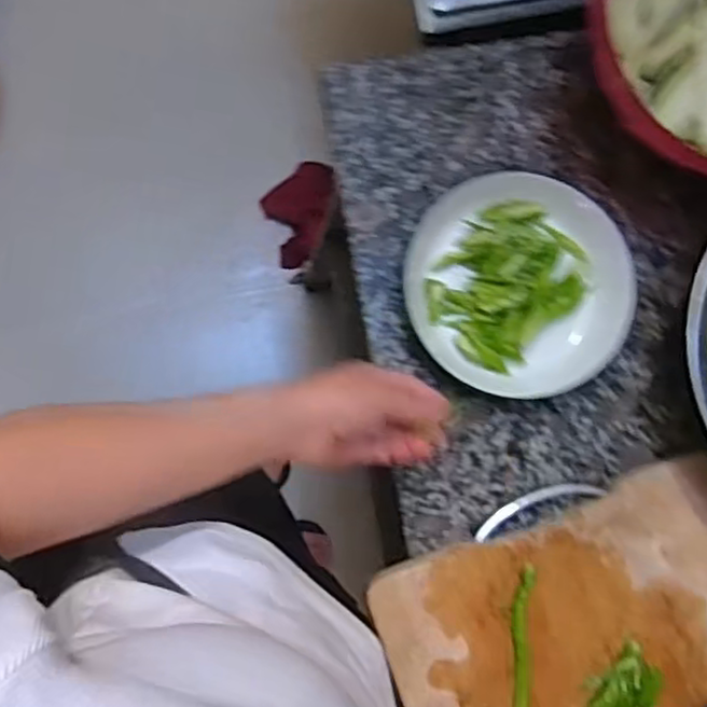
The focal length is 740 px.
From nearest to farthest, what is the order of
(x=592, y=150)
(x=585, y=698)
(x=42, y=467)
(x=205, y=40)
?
(x=42, y=467) < (x=585, y=698) < (x=592, y=150) < (x=205, y=40)

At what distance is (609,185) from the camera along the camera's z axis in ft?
2.049

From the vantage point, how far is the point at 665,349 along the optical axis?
616 mm

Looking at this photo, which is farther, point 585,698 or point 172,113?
point 172,113

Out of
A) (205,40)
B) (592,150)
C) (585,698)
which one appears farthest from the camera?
(205,40)

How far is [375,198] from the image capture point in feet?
1.931

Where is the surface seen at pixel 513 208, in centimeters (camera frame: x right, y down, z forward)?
(12.3, -11.4, 58.6)

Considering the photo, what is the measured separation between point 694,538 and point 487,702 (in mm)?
197

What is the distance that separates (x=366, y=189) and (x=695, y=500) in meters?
0.343

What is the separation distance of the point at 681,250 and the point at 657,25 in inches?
6.84

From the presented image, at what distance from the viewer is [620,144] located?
61.6 cm

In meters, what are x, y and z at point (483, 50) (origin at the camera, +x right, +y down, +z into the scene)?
(0.105, -0.250, 0.609)

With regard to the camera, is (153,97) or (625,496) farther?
(153,97)

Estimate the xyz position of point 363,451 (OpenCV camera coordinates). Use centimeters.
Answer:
(0.5, 6.4, 49.8)

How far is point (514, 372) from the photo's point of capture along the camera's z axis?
1.910ft

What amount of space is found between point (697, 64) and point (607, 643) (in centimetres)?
43.3

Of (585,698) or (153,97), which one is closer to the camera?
(585,698)

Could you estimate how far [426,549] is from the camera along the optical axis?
57.8cm

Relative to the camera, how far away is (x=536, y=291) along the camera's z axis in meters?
0.580

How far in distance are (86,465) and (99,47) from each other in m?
1.196

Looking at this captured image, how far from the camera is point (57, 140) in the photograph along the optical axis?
134.8 centimetres

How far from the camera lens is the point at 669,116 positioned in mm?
560

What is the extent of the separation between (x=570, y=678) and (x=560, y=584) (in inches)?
2.70
